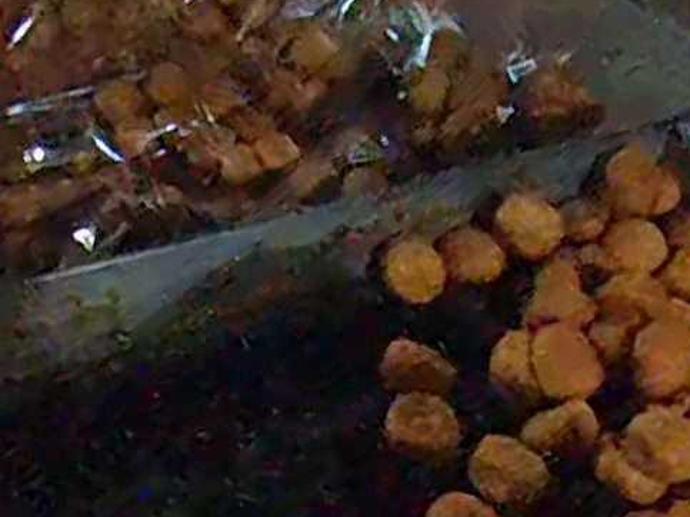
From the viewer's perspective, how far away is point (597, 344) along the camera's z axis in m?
0.700

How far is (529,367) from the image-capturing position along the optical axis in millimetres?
689

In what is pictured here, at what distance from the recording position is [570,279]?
2.464ft

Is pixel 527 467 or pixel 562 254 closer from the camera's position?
pixel 527 467

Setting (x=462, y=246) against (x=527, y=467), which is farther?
(x=462, y=246)

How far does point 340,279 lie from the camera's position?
726 millimetres

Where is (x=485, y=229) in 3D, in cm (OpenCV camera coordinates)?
(10.1, -2.1, 75.9)

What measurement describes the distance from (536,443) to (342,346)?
0.137m

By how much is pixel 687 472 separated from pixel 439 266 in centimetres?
21.6

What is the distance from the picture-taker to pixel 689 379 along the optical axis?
673 mm

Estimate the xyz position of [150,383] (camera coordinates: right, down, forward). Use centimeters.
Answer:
(-12.0, 7.7, 65.7)

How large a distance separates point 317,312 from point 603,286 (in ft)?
0.666

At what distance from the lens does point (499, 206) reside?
2.494 feet

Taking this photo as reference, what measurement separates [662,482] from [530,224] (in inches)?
8.34

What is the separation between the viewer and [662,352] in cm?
69.3

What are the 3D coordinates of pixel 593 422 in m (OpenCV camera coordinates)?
(0.151, 0.099, 0.645)

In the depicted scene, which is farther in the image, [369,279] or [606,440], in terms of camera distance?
[369,279]

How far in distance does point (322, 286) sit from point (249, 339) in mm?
68

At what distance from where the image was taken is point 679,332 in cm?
69.7

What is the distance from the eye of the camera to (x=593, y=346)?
2.293 ft

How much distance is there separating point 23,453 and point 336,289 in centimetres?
22.9
